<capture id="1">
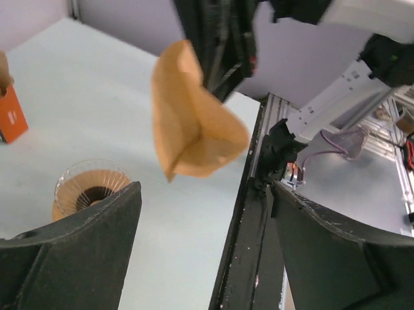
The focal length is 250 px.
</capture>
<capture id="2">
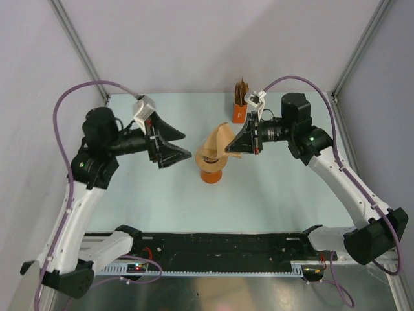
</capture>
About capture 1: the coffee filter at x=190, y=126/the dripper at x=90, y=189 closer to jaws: coffee filter
